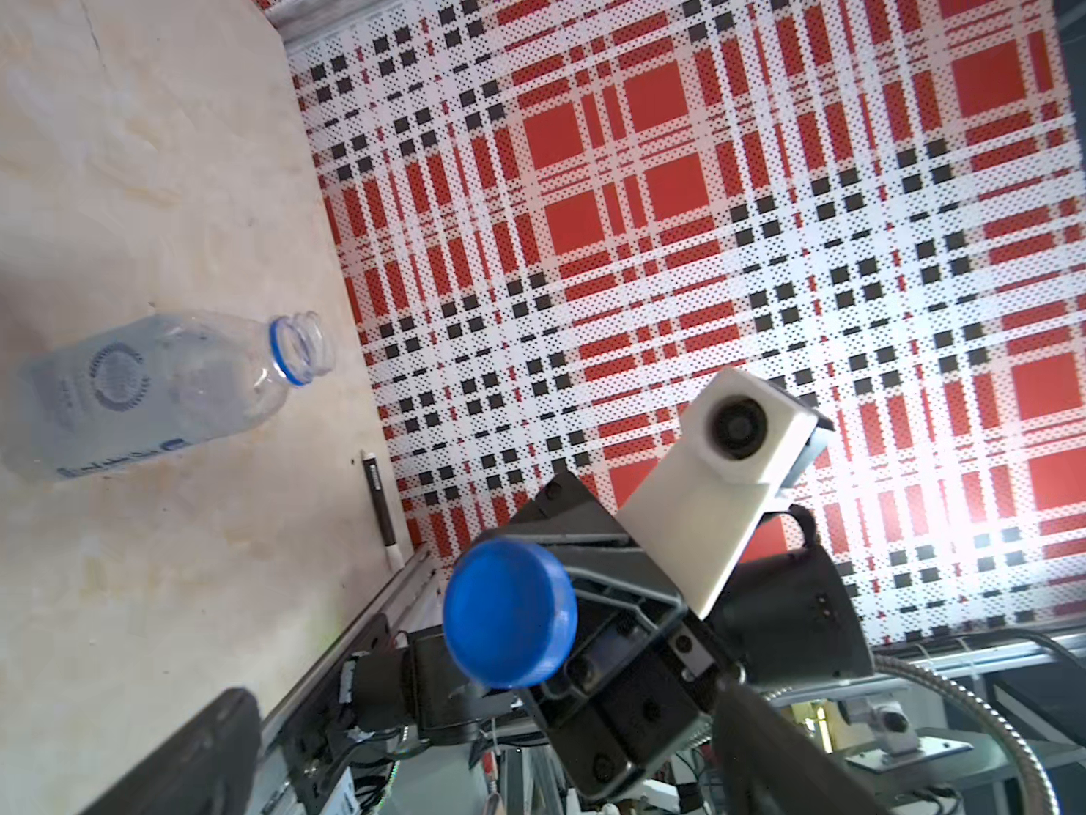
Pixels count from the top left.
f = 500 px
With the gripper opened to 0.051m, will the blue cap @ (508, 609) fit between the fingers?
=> Yes.
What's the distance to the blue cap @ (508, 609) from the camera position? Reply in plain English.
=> The camera is 0.110m from the blue cap @ (508, 609).
